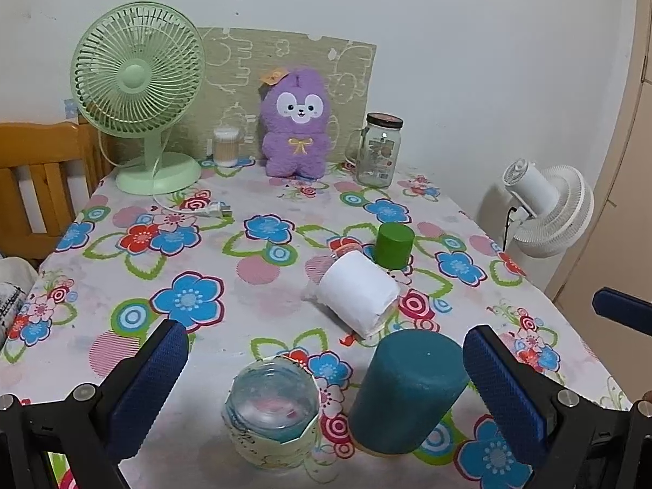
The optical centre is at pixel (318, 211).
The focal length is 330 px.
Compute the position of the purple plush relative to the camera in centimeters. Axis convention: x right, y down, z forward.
(-5.0, -18.3, 61.2)
